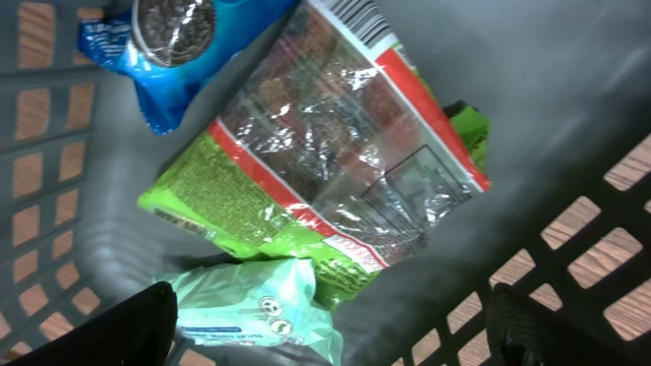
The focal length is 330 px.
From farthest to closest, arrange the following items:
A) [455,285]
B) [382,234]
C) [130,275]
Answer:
[130,275] → [455,285] → [382,234]

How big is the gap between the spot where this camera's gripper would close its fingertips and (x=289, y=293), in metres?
0.116

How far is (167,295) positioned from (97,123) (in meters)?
0.180

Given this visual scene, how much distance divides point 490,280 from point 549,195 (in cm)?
7.2

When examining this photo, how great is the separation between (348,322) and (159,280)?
0.547 feet

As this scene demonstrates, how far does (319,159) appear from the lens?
0.556 ft

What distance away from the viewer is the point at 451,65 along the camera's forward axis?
17.3cm

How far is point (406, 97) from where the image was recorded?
146mm

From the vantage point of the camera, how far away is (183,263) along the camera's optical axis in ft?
0.906

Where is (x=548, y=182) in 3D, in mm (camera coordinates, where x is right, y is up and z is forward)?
(130, 1, 192)

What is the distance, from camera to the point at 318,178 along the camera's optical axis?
173mm

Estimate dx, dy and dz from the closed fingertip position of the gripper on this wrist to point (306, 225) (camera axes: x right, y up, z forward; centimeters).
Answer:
(-1.1, 1.1, 9.2)

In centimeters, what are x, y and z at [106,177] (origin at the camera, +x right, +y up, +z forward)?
(-16.3, 0.5, 24.2)

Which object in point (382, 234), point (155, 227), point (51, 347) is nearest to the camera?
point (51, 347)

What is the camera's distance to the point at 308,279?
0.677 feet

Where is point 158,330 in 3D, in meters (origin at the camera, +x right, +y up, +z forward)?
(-0.044, -0.038, 0.084)

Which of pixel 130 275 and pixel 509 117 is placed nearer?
pixel 509 117

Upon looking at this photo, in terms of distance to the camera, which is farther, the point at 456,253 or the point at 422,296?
the point at 422,296

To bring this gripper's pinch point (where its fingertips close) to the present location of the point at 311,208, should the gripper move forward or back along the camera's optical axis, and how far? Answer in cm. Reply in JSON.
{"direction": "forward", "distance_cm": 8.5}

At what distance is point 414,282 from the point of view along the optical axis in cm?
24.4

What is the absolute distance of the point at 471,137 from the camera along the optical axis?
0.164m

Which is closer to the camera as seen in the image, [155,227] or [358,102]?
[358,102]

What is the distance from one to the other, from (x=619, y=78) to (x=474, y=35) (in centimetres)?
7.5

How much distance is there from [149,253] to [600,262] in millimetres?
331

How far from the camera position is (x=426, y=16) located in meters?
0.164

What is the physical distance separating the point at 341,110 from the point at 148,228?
199 mm

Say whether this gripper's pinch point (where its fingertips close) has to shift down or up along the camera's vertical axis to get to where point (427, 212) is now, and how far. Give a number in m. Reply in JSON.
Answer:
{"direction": "up", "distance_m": 0.019}
